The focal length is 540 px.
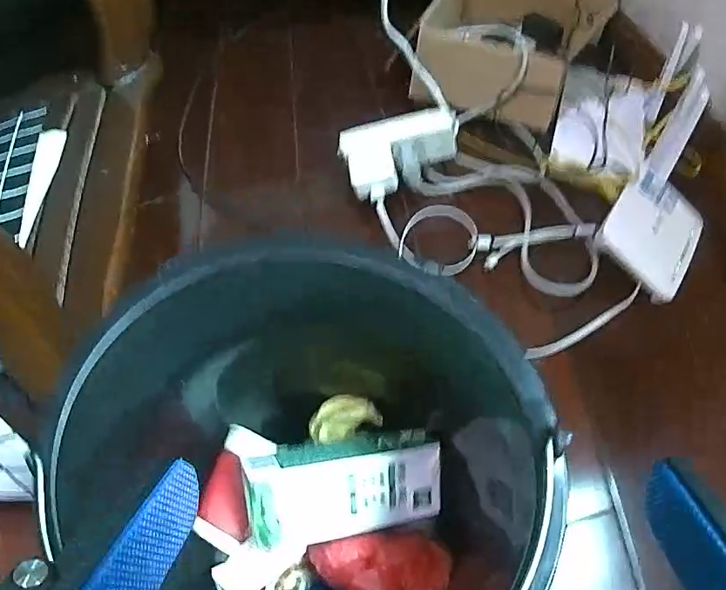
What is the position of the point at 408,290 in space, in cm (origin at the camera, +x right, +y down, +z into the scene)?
(2.2, -0.2, 26.5)

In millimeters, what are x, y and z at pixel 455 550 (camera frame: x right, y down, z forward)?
(59, 173, 328)

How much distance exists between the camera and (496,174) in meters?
0.616

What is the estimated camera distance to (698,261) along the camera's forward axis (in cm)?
55.2

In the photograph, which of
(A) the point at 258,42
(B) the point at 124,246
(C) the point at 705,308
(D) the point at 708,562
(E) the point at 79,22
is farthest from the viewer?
(A) the point at 258,42

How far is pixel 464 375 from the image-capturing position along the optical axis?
0.278 m

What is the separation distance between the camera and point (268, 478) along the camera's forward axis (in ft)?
1.006

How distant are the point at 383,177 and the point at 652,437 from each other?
38.8 centimetres

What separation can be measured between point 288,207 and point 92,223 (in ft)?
0.732

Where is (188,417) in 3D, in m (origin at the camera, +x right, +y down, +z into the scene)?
(-0.117, 0.081, 0.337)

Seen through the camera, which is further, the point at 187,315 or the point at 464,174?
the point at 464,174

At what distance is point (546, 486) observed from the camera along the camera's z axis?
20.4cm

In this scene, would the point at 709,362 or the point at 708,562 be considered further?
the point at 709,362

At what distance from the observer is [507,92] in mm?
629

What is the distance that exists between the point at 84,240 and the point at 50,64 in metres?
0.383

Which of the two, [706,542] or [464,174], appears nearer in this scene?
[706,542]

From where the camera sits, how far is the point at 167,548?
3.75 inches

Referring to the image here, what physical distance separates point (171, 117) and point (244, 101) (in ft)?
0.360

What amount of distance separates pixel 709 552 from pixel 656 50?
0.851 metres

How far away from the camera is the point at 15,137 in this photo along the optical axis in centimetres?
57.4

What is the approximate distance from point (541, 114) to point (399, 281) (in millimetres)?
486

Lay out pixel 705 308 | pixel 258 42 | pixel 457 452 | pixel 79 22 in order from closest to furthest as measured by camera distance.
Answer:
pixel 457 452 → pixel 705 308 → pixel 79 22 → pixel 258 42

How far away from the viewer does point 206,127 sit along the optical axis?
0.691 metres
